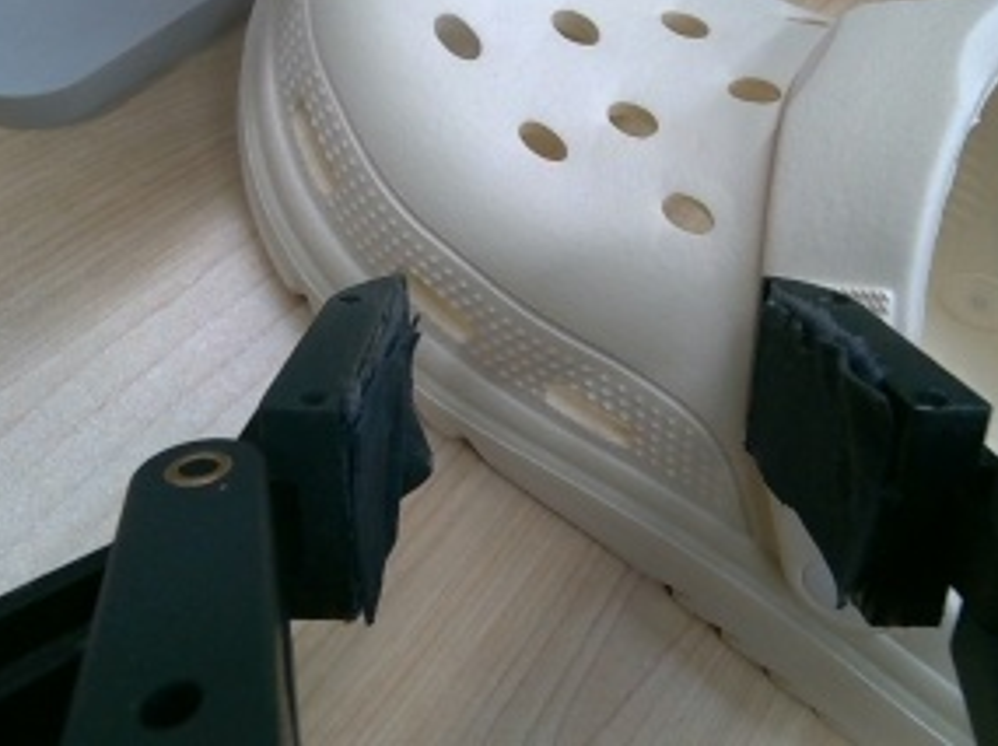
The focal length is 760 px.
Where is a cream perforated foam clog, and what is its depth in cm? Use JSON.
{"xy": [565, 131], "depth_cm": 13.1}
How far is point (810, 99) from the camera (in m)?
0.121
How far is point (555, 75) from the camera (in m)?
0.130
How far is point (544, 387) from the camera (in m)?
0.139
